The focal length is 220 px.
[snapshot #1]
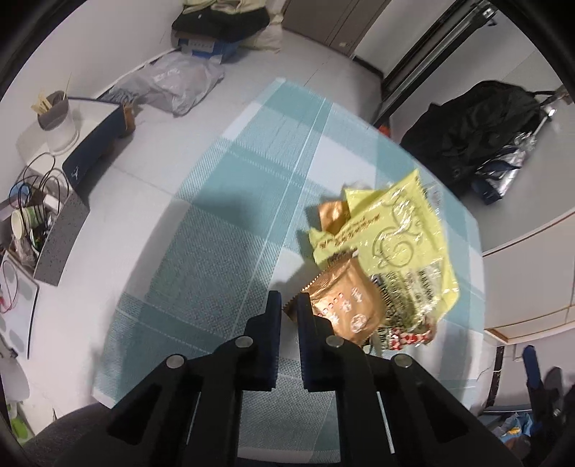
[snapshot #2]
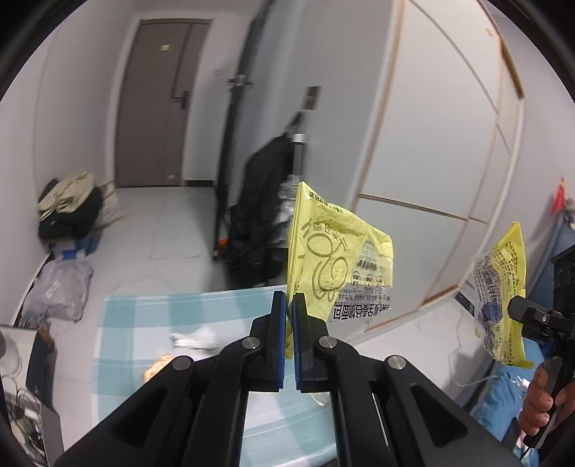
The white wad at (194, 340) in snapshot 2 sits 0.324 m from the camera.
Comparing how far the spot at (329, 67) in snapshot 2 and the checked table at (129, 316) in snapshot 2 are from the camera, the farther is the spot at (329, 67) in snapshot 2.
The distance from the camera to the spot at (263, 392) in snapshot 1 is 0.120 m.
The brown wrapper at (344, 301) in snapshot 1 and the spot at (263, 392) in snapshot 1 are 0.079 m apart.
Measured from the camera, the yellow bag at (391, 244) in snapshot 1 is 0.144 m away.
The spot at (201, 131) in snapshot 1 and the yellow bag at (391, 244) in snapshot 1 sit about 0.748 m from each other.
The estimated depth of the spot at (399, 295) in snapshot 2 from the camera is 0.800 m.
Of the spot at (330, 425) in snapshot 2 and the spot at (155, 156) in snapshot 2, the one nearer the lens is the spot at (330, 425) in snapshot 2.
